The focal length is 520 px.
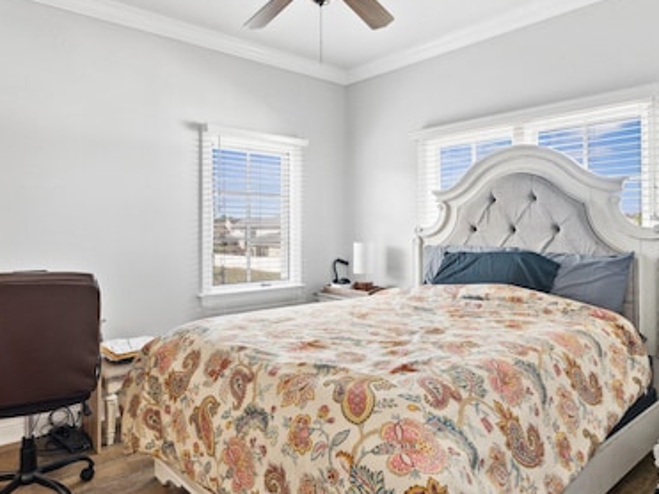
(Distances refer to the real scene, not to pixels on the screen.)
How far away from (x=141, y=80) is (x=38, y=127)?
0.79m

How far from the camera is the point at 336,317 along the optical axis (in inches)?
106

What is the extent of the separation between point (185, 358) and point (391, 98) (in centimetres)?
322

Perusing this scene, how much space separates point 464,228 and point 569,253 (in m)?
0.75

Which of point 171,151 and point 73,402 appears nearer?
point 73,402

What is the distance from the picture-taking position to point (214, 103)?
397 cm

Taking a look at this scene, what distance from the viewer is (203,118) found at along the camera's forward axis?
3.91 meters

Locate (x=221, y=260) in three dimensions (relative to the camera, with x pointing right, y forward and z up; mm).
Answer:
(-877, 4115, -105)

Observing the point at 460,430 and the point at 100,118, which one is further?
the point at 100,118

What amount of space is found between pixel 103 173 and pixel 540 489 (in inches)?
119

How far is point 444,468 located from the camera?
52.9 inches

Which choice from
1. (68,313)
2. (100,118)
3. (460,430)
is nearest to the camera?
(460,430)

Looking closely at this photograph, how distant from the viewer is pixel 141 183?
140 inches

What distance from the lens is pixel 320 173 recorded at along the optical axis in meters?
4.77

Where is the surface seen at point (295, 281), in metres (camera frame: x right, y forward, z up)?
(-0.31, 4.61, -0.31)

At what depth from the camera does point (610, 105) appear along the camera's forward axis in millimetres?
3301

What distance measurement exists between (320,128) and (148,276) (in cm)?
211

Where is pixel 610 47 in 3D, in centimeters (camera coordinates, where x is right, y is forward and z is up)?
(173, 334, 124)

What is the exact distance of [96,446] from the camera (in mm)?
2865

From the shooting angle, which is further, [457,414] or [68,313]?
[68,313]

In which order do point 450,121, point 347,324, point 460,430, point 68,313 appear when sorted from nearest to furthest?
point 460,430, point 68,313, point 347,324, point 450,121

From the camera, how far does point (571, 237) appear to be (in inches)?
130

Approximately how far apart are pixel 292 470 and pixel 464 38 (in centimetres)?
350
